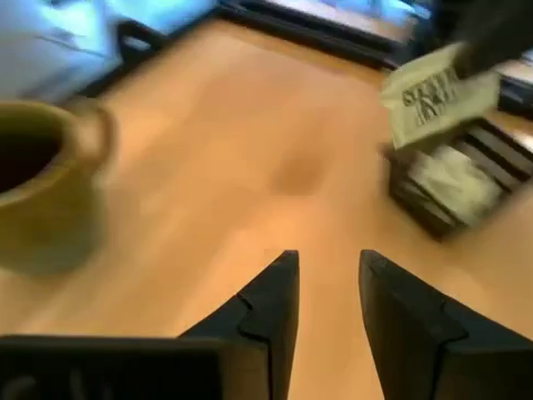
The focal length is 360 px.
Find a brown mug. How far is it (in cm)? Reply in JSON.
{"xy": [13, 205], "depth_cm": 20.7}
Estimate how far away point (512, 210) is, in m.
0.396
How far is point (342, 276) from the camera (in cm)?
32.4
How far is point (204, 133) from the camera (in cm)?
43.1
